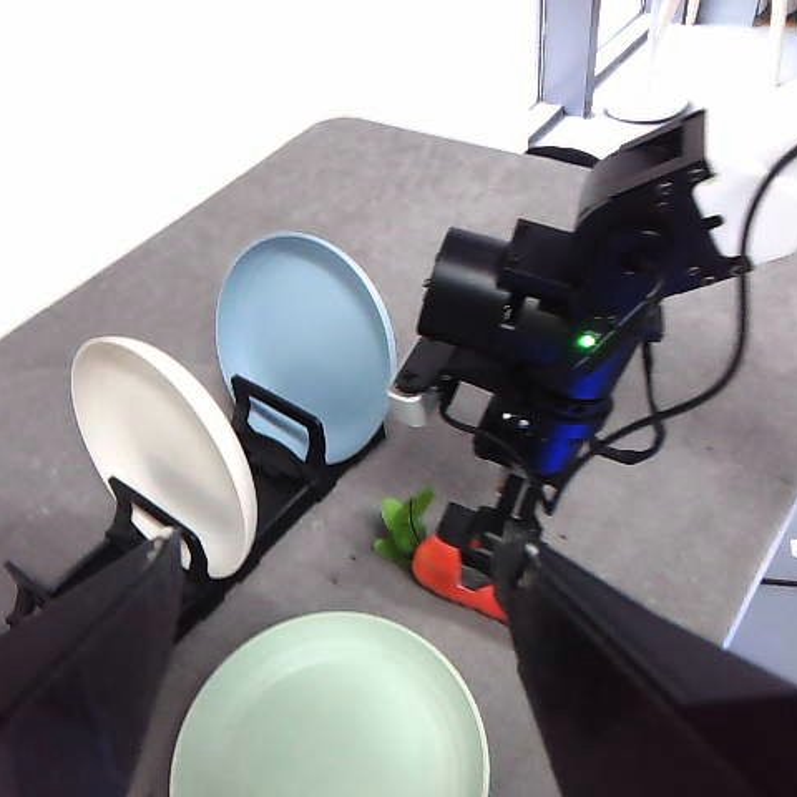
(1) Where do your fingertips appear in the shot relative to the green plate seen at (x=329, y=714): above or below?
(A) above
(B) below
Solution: A
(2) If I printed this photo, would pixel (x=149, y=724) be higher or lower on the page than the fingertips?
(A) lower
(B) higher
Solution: A
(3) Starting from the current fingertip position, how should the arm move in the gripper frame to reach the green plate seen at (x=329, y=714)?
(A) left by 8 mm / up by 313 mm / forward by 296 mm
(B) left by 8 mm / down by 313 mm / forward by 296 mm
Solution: B
